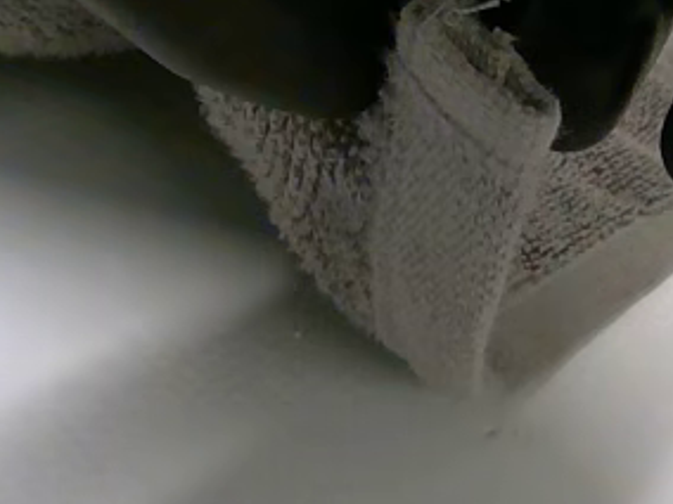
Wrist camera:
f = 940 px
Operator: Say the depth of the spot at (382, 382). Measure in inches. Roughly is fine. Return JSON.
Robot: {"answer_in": 7}
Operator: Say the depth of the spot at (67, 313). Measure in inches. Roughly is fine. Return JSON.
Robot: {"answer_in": 7}
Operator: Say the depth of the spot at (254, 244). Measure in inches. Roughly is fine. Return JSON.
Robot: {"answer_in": 8}
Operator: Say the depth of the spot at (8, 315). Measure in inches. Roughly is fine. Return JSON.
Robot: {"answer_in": 6}
